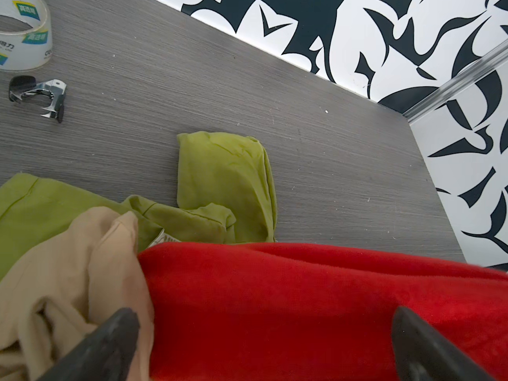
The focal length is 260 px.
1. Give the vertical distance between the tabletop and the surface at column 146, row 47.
0 cm.
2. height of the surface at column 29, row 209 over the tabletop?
3 cm.
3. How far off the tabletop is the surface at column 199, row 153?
5 cm.
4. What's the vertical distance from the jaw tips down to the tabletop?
22 cm.
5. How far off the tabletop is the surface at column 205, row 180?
4 cm.
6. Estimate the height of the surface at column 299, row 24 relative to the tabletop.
6 cm.
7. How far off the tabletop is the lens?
32 cm.
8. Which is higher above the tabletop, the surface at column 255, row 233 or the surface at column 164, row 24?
The surface at column 255, row 233.
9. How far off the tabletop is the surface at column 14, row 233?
3 cm.
